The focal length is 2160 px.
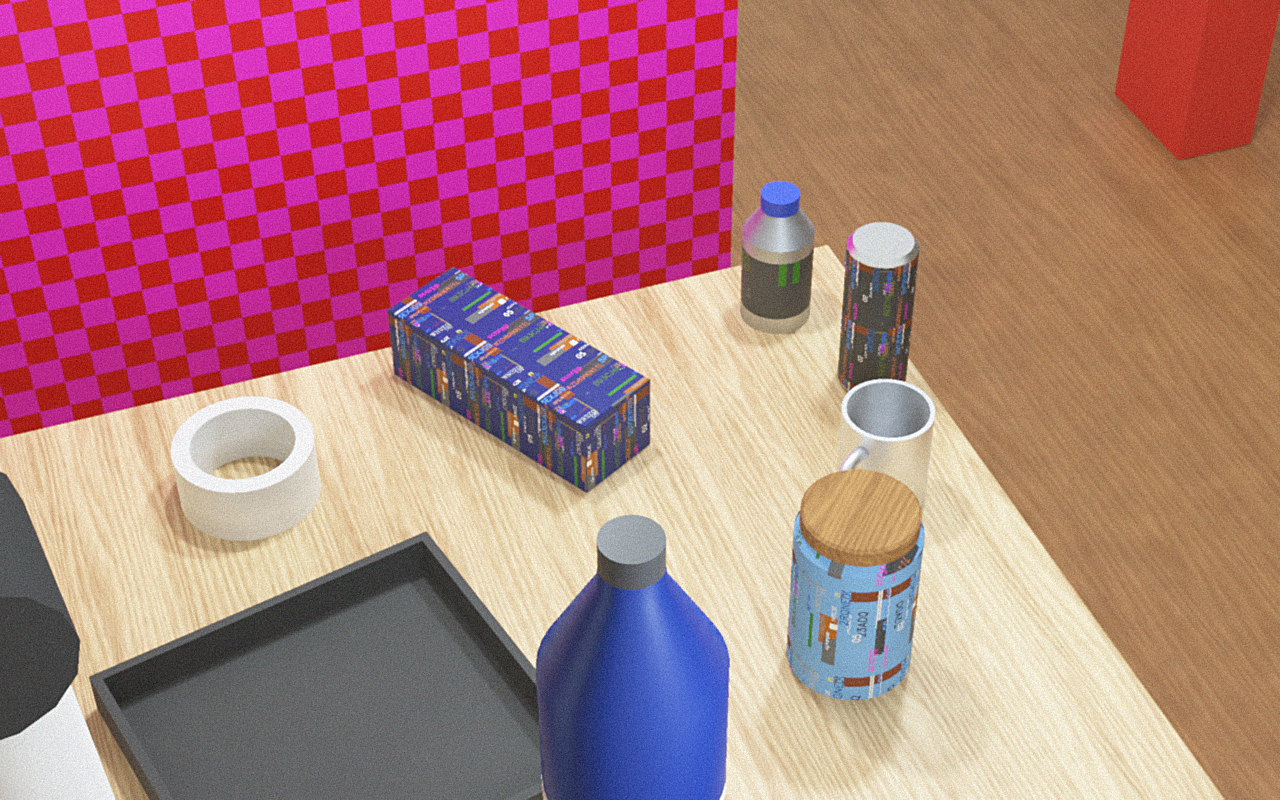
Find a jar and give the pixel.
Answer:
(854,584)

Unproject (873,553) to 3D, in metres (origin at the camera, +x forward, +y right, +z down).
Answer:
(1.330, 0.144, 0.095)

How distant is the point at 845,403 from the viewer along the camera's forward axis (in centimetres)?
152.0

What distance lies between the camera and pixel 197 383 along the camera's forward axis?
1949 mm

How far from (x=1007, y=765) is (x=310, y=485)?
1.738 ft

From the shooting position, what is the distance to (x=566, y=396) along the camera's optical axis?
155.3cm

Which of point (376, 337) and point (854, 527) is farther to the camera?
point (376, 337)

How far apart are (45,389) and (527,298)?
44.5 cm

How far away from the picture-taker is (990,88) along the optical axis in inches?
122.06

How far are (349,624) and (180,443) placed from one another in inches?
7.59

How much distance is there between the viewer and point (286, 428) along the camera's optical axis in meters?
1.57

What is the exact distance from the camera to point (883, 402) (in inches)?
61.00

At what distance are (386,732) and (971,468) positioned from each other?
1.575 feet

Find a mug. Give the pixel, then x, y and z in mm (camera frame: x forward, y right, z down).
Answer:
(892, 420), at (1560, 183, 15)

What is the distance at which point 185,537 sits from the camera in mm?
1540

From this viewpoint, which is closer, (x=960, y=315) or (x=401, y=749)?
(x=401, y=749)

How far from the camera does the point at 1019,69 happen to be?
3137 mm

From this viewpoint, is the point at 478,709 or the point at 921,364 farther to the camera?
the point at 921,364

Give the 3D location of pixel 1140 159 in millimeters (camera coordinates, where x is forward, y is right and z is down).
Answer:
(2966, 689, -331)
